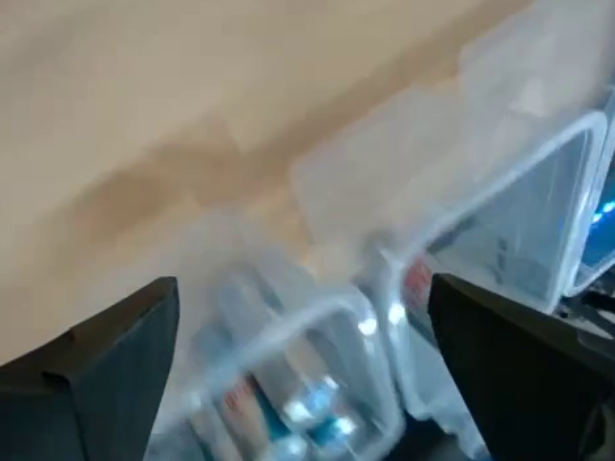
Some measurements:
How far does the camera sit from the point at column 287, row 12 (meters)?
0.291 m, roughly.
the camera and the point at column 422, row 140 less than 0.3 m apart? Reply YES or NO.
NO
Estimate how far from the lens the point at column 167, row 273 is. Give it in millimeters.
Roughly 346 mm from the viewpoint.
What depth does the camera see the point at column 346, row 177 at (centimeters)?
Around 40.3 cm.
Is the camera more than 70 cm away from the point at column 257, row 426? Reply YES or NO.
NO
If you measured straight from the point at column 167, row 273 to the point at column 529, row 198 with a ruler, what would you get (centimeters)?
The distance is about 32.5 cm.
